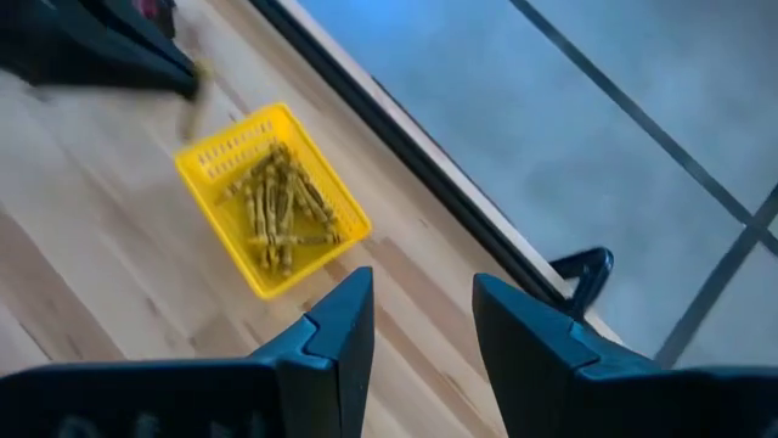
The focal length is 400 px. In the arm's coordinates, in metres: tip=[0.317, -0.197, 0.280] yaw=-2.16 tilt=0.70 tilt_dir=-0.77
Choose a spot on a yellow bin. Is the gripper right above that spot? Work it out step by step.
Yellow bin: pixel (214, 162)
Spot straight below the gripper: (364, 334)
Error right in the picture ≈ -0.149 m
Error up in the picture ≈ 0.152 m
Picture right, in the arm's axes = (cos(yaw), sin(yaw)) = (cos(-2.16), sin(-2.16)) = (-0.556, -0.831)
Picture up, in the arm's axes = (-sin(yaw), cos(yaw)) = (0.831, -0.556)
Move = error right × picture right + error up × picture up = -0.149 × (-0.556, -0.831) + 0.152 × (0.831, -0.556) = (0.209, 0.039) m
Goal = tip + move = (0.317, -0.197) + (0.209, 0.039) = (0.526, -0.158) m
Length of the move = √(0.209² + 0.039²) = 0.213 m
Lined up (within 0.02 m)? 0.213 ≥ 0.02, so no
